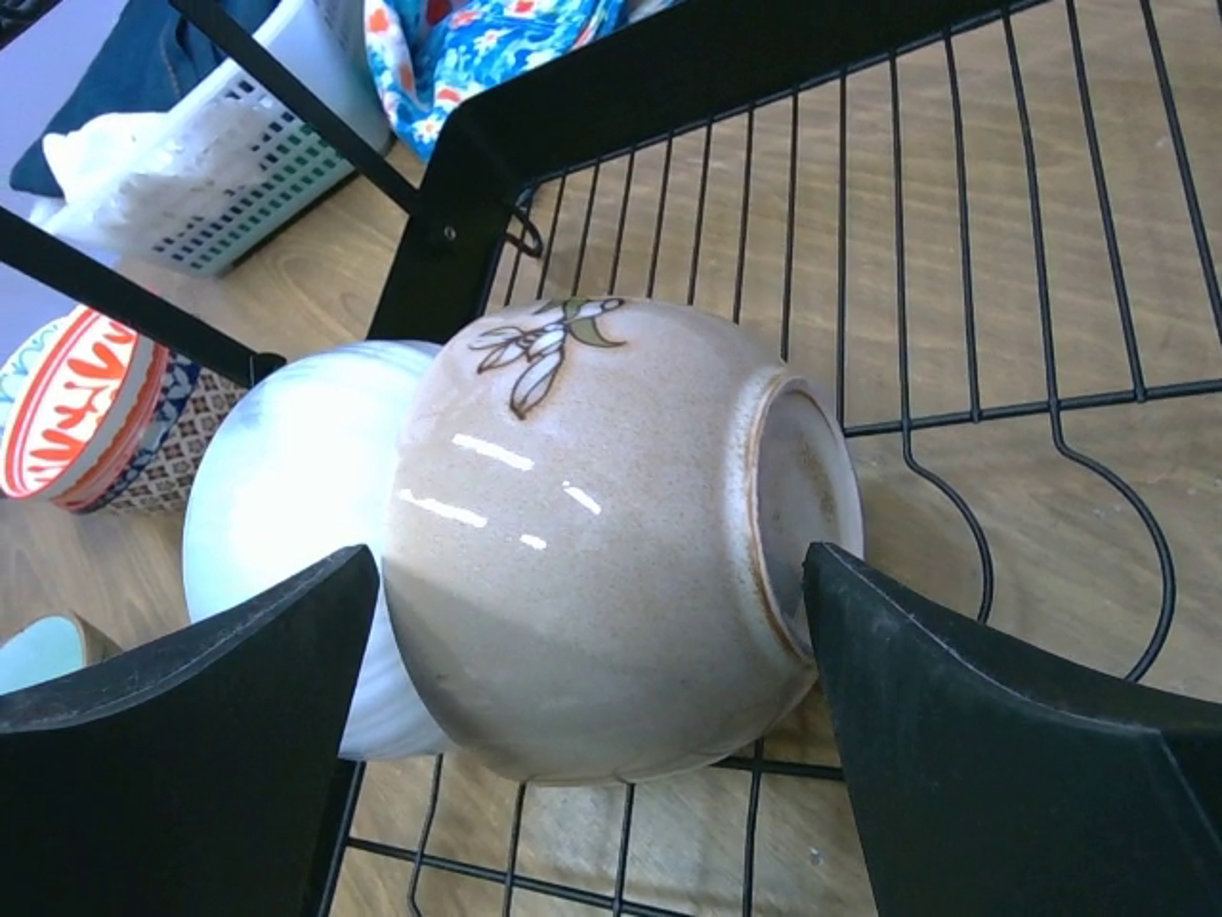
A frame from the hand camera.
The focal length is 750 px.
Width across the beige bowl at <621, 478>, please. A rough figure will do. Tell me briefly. Width-wise, the beige bowl at <621, 478> comes in at 10 cm.
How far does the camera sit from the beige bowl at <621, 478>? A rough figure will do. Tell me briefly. Relative to the camera, the beige bowl at <621, 478> sits at a depth of 13 cm.
